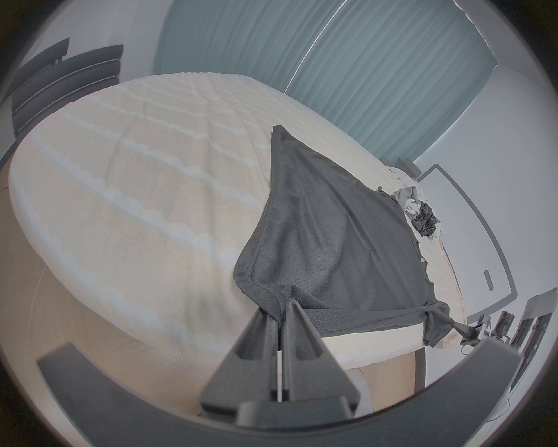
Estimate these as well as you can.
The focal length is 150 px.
distance camera to the point at (332,163) (millimetres):
369
distance camera to the point at (171,251) (millimetres):
111
distance camera to the point at (359,305) (millimetres):
164
distance camera to the point at (393,118) (millimetres):
1144
